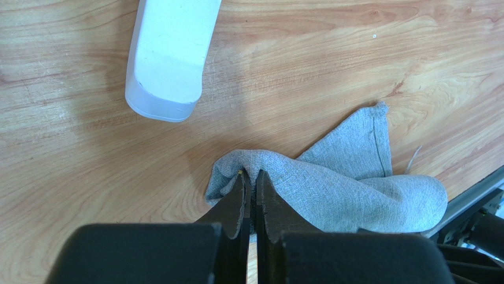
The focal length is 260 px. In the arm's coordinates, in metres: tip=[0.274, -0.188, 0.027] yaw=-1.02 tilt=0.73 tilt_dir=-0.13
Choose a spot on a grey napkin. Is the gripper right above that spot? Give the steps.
Grey napkin: pixel (337, 184)
Spot straight below the gripper: (238, 163)
Error right in the image ≈ 0.067 m
Error up in the image ≈ -0.020 m
Image right, in the arm's axes = (cos(yaw), sin(yaw)) = (cos(-1.02), sin(-1.02)) = (0.523, -0.852)
Image up, in the arm's axes = (-sin(yaw), cos(yaw)) = (0.852, 0.523)
Move = error right · image right + error up · image up = 0.067 · (0.523, -0.852) + (-0.020) · (0.852, 0.523) = (0.018, -0.068) m
Target = tip + move = (0.274, -0.188) + (0.018, -0.068) = (0.292, -0.256) m
Length of the move = √(0.018² + (-0.068)²) = 0.070 m
Lined up (within 0.02 m)? 0.070 ≥ 0.02, so no
